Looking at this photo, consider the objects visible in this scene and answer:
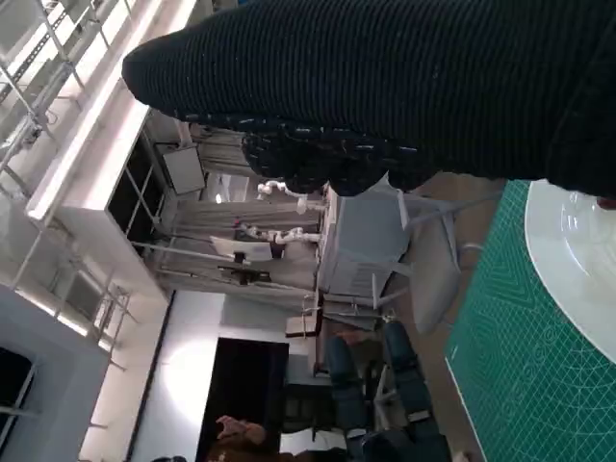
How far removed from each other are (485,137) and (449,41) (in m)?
0.016

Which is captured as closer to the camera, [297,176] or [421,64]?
[421,64]

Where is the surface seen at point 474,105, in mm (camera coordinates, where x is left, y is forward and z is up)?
(-26, 61, 20)

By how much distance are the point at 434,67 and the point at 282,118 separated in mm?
29

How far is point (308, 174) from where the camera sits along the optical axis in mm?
130

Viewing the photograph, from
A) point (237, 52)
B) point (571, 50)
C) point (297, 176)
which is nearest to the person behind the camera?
point (571, 50)

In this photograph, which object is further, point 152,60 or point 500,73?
point 152,60

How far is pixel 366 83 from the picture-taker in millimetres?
67

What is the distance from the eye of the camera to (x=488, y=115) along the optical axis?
61 mm

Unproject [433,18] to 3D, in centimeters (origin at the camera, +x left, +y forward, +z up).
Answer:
(-2.0, 6.2, 3.4)

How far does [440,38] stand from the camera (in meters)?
0.061

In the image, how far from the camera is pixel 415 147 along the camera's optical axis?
2.70 inches

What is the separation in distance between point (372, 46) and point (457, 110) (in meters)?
0.018

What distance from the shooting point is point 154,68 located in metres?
0.081

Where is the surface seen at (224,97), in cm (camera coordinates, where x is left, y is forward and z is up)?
(1.6, 7.7, 2.6)

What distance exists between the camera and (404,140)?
0.224ft

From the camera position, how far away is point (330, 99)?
70 mm

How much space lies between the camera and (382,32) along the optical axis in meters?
0.065

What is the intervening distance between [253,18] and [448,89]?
39mm

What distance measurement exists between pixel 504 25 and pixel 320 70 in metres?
0.029

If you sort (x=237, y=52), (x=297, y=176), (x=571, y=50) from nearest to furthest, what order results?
(x=571, y=50)
(x=237, y=52)
(x=297, y=176)

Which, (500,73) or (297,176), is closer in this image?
(500,73)
